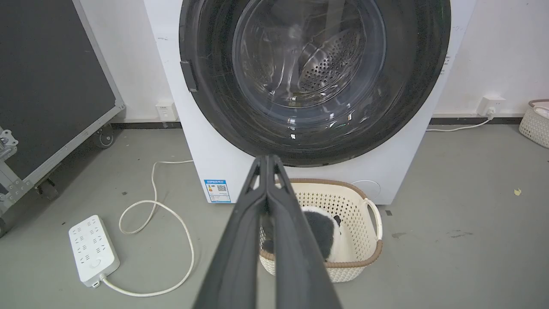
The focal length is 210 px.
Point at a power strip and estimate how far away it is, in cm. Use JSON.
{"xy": [96, 259], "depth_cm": 58.0}
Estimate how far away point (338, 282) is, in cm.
52.7
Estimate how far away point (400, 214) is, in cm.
68.2
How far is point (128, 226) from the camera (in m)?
0.70
